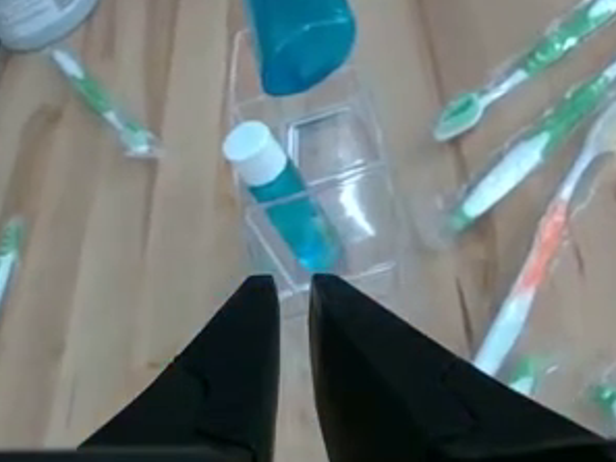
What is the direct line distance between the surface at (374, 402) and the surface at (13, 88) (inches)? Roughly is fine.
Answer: 22
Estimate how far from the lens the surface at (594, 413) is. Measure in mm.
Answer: 290
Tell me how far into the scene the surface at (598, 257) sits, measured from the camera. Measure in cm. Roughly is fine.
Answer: 33
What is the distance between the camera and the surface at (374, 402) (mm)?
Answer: 81
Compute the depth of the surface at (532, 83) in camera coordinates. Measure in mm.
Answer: 390
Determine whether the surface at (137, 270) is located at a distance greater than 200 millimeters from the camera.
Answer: yes
